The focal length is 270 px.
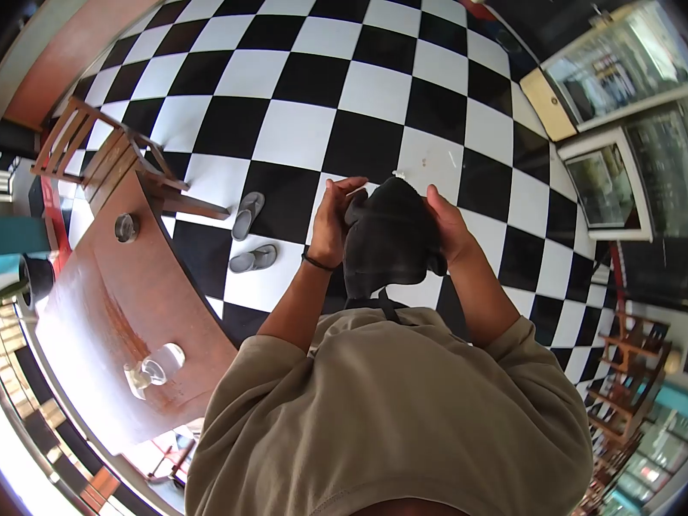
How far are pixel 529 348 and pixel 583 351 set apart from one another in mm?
2582

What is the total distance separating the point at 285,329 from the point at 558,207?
214.2 centimetres

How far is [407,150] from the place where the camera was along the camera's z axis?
138.6 centimetres

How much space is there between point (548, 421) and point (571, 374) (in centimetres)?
264.6

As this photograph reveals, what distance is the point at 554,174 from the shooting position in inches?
58.67

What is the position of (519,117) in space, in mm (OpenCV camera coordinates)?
(1299, -1044, 1441)

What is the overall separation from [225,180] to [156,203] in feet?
2.558

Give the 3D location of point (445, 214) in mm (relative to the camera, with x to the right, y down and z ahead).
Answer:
(122, -52, 301)

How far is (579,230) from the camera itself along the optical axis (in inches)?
61.48

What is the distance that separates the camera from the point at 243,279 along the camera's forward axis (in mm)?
1346

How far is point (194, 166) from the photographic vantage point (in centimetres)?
131.4

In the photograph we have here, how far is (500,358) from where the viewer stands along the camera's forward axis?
300 mm

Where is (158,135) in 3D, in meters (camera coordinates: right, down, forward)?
(-1.189, -0.785, 1.256)

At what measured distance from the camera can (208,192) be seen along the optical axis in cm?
132.0

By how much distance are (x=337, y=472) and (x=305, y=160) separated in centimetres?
138.7

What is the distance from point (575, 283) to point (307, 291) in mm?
2369

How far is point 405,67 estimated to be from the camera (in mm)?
1327

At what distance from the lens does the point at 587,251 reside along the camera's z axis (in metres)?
1.605
